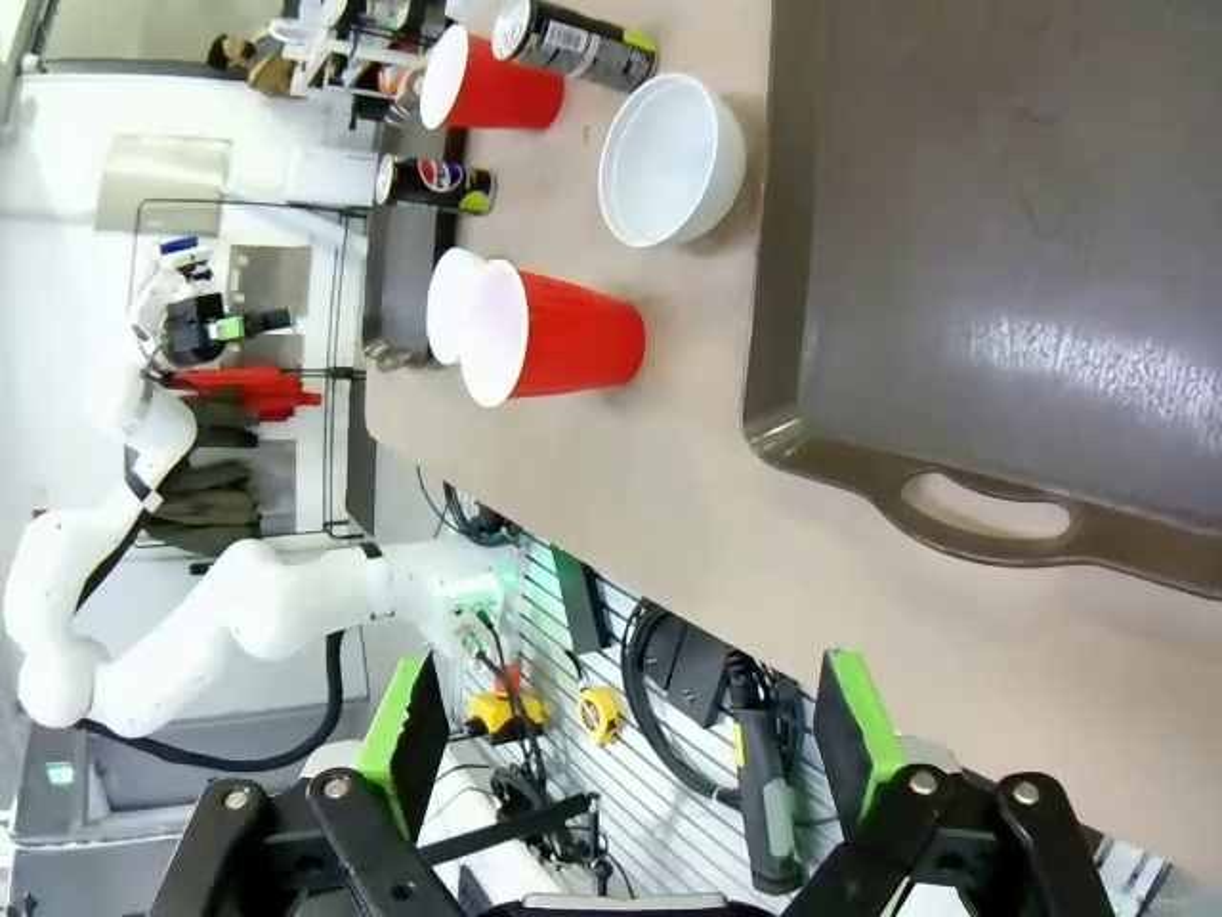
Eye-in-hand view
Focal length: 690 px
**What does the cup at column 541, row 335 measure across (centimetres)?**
Approximately 7.9 centimetres.

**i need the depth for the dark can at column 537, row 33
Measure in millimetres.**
Its depth is about 403 millimetres.

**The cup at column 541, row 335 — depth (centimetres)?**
Depth: 42.0 centimetres.

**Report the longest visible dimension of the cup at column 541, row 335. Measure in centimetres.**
around 12.7 centimetres

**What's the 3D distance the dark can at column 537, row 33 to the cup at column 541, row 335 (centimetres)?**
They're about 21.4 centimetres apart.

